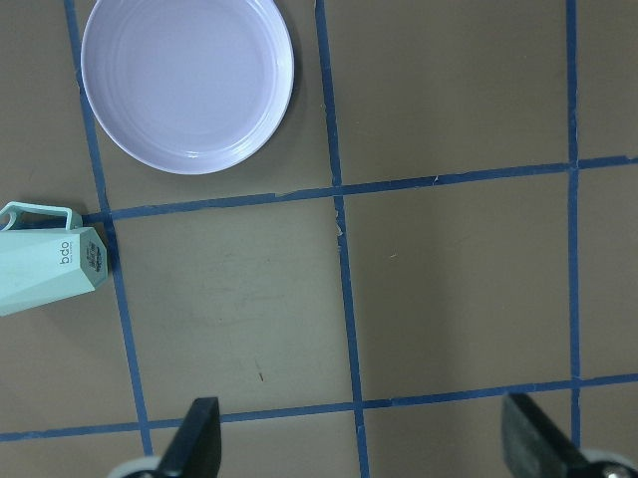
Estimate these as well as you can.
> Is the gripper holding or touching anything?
No, nothing.
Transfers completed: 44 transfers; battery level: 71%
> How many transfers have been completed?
44 transfers have been completed.
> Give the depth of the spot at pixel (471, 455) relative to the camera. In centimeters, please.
52.6 cm
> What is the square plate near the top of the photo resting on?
The plate is round, and it's on a brown surface.
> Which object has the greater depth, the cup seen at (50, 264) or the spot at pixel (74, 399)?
the spot at pixel (74, 399)
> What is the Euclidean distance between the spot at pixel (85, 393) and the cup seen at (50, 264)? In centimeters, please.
17.6 cm
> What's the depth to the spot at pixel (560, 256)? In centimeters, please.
48.7 cm
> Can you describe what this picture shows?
A robot gripper is open above a brown surface marked with a grid of blue lines, with a pale round plate at the top and a mint green cup lying on its side at the left.
